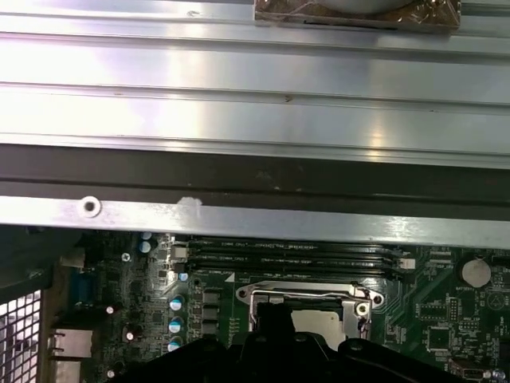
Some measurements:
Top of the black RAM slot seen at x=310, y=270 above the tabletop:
4.1 cm
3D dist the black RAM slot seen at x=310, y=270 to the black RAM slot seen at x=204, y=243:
7.5 cm
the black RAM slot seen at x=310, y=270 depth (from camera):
21.8 cm
